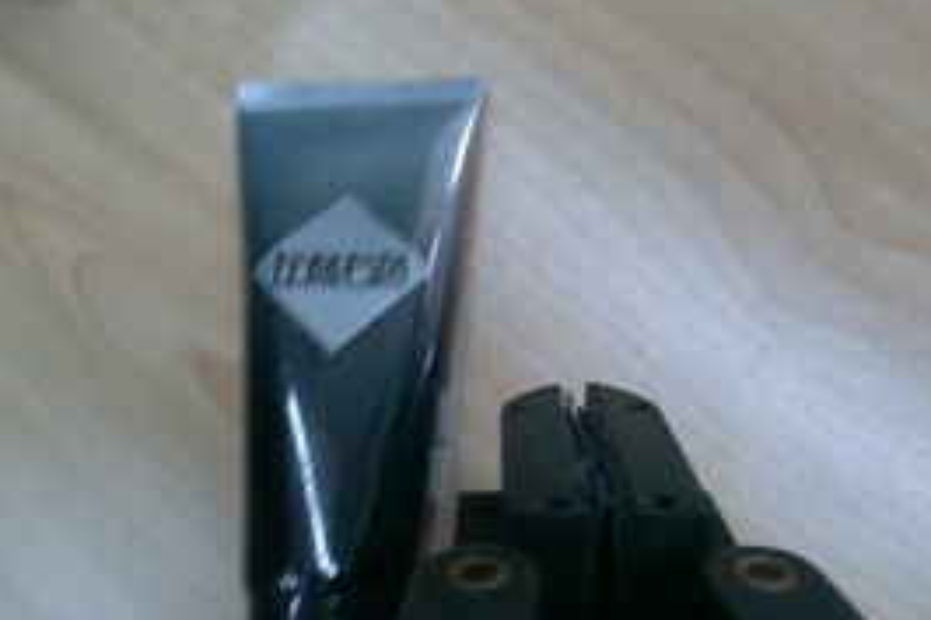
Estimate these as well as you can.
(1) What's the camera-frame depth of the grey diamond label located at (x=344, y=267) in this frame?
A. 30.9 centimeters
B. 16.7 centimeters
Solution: B
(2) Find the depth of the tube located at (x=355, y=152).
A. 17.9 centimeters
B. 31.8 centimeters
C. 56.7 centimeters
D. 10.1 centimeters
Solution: A
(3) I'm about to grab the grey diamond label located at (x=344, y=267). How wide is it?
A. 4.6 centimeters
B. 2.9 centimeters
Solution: B
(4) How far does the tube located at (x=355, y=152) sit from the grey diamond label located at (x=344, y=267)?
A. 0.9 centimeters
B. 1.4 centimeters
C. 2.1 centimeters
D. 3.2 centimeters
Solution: D
